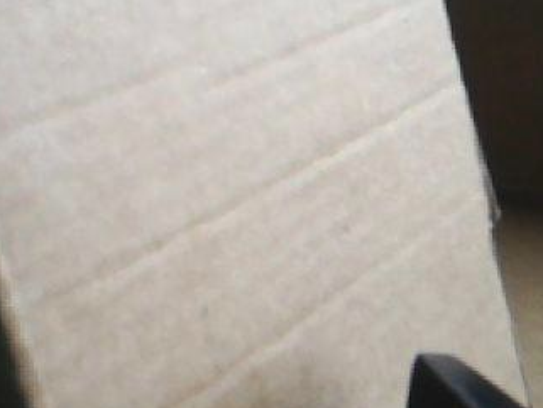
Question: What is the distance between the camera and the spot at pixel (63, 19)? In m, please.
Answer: That's 0.102 m.

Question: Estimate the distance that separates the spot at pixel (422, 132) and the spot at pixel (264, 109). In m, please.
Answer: That's roughly 0.041 m.

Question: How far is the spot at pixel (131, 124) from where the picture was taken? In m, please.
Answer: Depth: 0.109 m.

